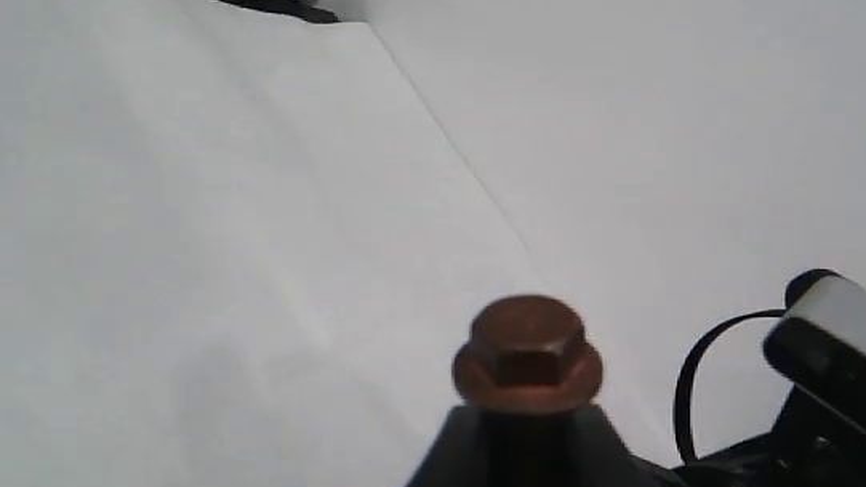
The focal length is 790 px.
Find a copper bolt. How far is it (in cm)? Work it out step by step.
Position in the image: (529, 361)
Edges: (458, 355), (597, 355)
Apparent size = 597 - 458 = 139 px
Physical size ≈ 1.9 cm
Distance from the camera = focal length × physical size / apparent size = 790 × 1.9 / 139 = 10.8 cm
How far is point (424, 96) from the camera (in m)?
0.824
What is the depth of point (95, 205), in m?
0.396
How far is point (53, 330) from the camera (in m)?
0.334
